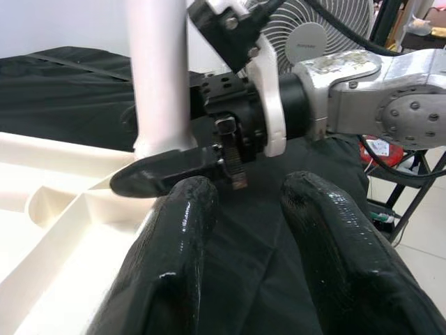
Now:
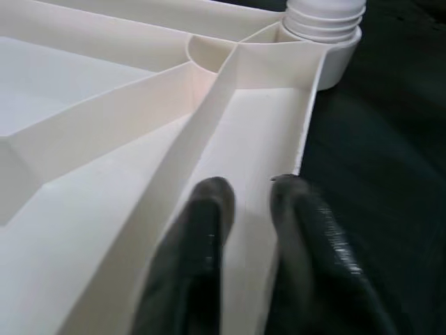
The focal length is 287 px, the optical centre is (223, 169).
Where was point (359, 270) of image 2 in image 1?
on the gripper
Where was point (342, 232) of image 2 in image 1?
on the gripper
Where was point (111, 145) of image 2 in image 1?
out of view
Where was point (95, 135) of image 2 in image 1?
out of view
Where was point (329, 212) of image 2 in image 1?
on the gripper
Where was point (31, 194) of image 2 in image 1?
out of view
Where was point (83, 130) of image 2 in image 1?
out of view
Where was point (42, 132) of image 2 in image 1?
out of view
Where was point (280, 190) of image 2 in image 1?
on the gripper
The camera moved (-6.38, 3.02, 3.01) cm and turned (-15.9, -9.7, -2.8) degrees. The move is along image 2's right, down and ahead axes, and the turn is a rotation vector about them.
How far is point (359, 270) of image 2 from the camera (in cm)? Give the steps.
Match in image 1: it moves with the camera, so can't triangulate
Depth by eye ≈ 5.7 cm
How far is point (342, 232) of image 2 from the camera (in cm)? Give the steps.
Match in image 1: it moves with the camera, so can't triangulate
Depth by eye ≈ 6.4 cm
